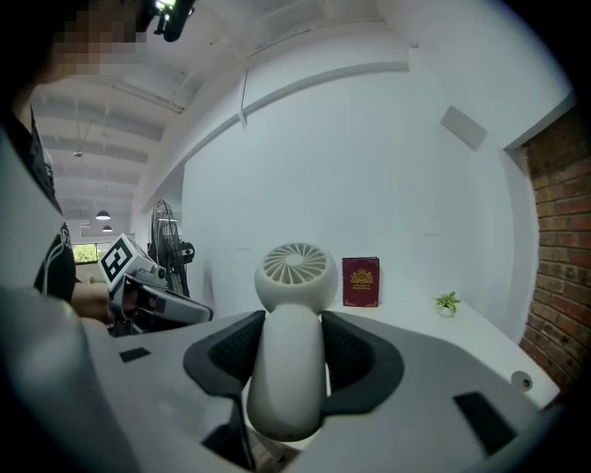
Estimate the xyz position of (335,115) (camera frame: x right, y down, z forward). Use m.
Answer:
(0.219, -0.690, 0.601)

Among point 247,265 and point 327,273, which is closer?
point 327,273

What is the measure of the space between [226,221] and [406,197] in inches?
42.46

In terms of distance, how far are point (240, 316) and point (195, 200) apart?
146.8 centimetres

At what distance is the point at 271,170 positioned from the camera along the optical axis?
30.44 inches

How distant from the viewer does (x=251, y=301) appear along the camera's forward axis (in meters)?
0.874

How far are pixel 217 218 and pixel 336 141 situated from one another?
3.139 ft

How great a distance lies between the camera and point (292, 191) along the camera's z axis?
0.723 metres

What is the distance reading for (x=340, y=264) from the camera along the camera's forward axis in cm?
63.4

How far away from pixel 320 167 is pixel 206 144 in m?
1.247

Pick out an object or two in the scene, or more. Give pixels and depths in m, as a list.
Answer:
- fan [290, 344]: 0.072 m

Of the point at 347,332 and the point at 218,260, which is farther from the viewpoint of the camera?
the point at 218,260

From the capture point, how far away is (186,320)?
0.144m

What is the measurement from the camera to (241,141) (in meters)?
0.877

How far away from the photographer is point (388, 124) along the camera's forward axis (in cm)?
49.8

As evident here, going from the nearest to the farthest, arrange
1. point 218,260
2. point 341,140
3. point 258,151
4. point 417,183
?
point 417,183
point 341,140
point 258,151
point 218,260

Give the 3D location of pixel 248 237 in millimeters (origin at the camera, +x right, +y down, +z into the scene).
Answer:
(-298, -14, 858)

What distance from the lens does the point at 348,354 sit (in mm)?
64
